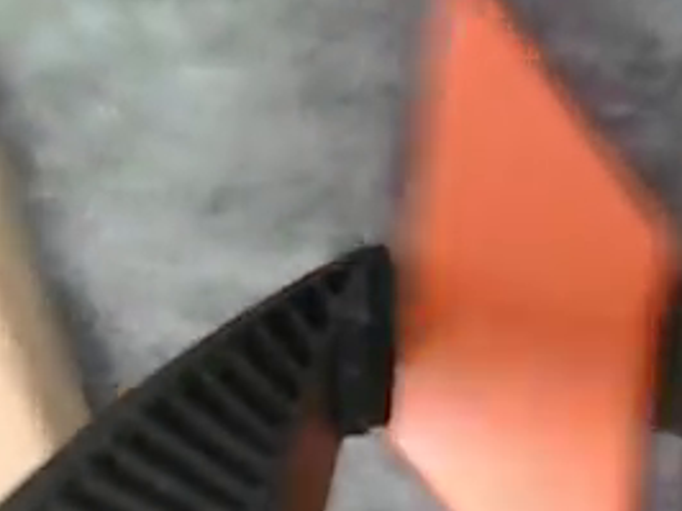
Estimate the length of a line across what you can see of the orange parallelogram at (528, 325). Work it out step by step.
Physical span ≈ 2.6 cm
Endpoints: (403, 307), (656, 344)
Span in pixels = √((656 − 403)² + (344 − 307)²) = 256 px
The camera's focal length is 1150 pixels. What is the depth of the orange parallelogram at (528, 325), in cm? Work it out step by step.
Distance from the camera = focal length × physical span ÷ span in pixels = 1150 × 2.6 ÷ 256 = 11.7 cm
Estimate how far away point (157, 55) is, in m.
0.13
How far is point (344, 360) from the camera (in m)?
0.11
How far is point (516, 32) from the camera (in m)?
0.12
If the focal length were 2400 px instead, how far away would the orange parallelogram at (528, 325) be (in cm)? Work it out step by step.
Distance from the camera = focal length × physical span ÷ span in pixels = 2400 × 2.6 ÷ 256 = 24.4 cm
